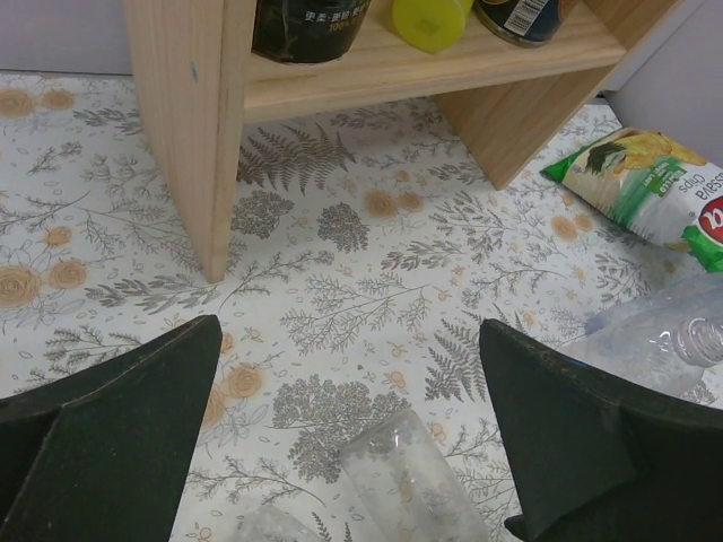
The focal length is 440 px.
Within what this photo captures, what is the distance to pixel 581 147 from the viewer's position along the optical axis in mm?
685

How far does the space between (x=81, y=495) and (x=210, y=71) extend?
200 mm

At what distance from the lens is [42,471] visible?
0.067 m

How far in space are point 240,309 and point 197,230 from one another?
81 mm

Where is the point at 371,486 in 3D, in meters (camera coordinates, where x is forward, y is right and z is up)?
(0.371, 0.016, -0.178)

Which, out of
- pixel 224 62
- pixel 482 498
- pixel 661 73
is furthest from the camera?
pixel 661 73

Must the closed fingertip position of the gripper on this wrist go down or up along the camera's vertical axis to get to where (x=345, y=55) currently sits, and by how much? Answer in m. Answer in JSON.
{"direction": "up", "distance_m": 0.156}

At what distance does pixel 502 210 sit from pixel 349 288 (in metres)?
0.247

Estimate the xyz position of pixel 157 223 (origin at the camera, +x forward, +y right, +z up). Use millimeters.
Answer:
(422, -186, 50)

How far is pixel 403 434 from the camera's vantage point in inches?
15.70

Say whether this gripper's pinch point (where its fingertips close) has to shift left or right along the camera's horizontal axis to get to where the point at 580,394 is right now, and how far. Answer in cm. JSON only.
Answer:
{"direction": "right", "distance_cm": 4.5}

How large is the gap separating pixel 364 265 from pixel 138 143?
26.6 cm

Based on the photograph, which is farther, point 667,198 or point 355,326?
point 667,198

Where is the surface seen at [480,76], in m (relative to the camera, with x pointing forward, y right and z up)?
(0.321, 0.093, 0.145)

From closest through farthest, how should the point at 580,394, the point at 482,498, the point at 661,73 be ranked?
the point at 580,394, the point at 482,498, the point at 661,73

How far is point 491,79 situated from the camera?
1.085 ft

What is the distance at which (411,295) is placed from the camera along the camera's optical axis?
46.9cm

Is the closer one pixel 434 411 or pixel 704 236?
pixel 434 411

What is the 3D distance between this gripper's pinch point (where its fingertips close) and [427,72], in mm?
220

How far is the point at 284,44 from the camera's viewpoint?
247 millimetres

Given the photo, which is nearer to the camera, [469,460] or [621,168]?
[469,460]

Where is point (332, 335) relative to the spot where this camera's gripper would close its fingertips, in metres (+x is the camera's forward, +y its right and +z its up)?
(0.273, -0.018, -0.040)

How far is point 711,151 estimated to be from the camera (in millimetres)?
675

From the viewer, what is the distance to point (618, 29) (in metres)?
0.401

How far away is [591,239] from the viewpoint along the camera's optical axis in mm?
593

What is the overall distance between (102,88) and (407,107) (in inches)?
14.56

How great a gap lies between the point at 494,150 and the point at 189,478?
0.494 meters
